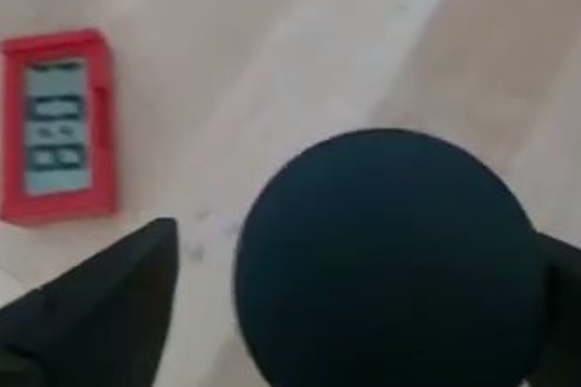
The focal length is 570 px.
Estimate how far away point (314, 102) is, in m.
0.192
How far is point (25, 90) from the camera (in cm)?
18.6
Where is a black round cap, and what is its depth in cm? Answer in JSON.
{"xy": [391, 265], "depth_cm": 7.7}
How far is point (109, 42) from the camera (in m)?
0.202
